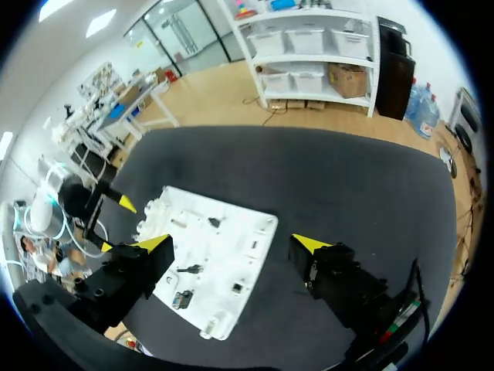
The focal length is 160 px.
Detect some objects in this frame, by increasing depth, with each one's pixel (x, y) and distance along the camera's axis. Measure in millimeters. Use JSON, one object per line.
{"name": "black connector", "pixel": [195, 269], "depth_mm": 268}
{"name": "white plastic board", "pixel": [221, 249], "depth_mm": 274}
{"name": "brown cardboard box", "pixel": [348, 80], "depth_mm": 890}
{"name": "white plastic bin", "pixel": [307, 78], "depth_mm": 1099}
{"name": "brown cardboard box", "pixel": [316, 105], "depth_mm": 1253}
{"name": "white plastic bin", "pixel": [280, 83], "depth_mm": 1275}
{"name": "brown cardboard box", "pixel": [130, 93], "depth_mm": 1301}
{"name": "brown cardboard box", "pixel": [291, 103], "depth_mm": 1379}
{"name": "brown cardboard box", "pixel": [160, 73], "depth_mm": 2733}

